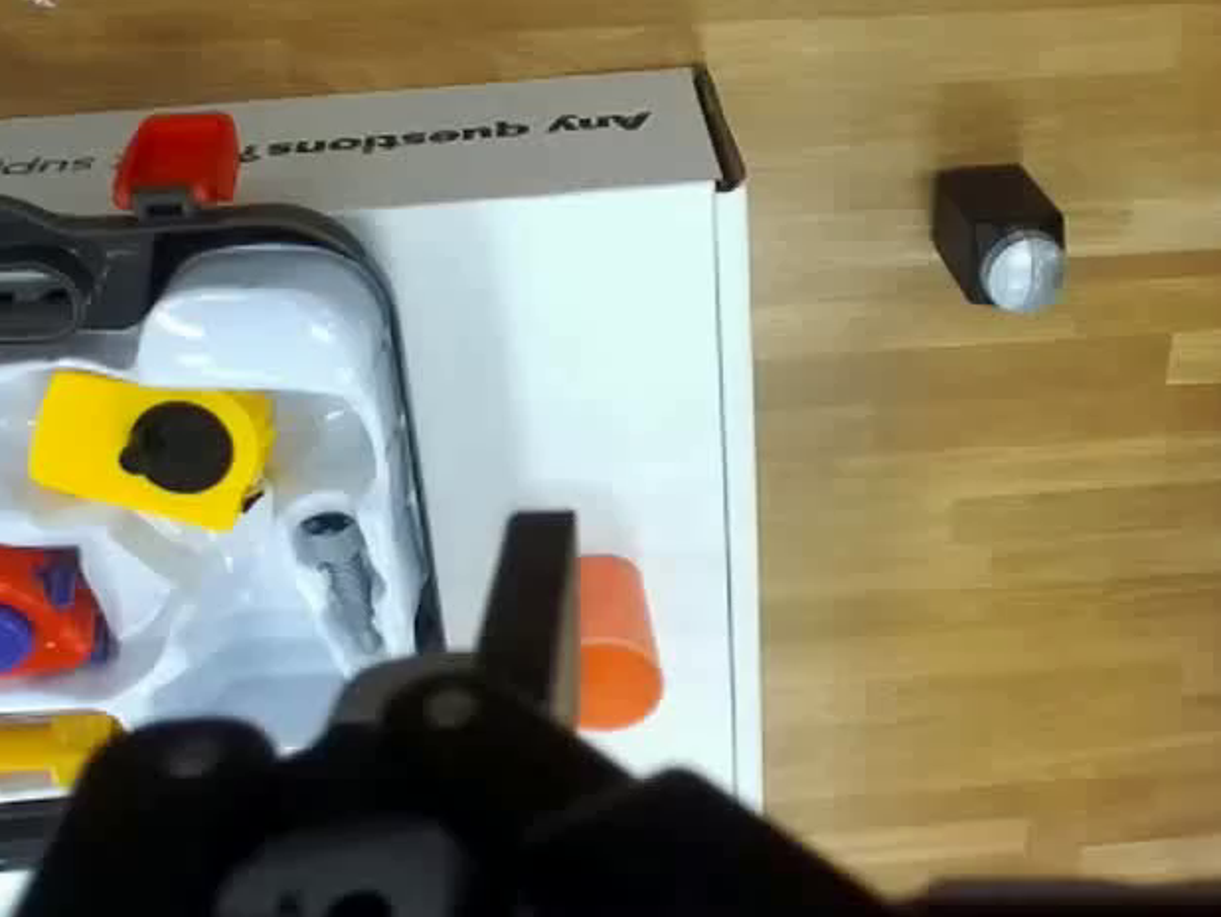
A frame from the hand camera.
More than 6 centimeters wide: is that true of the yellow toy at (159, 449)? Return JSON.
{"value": false}
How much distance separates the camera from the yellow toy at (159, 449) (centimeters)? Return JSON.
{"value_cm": 41.8}
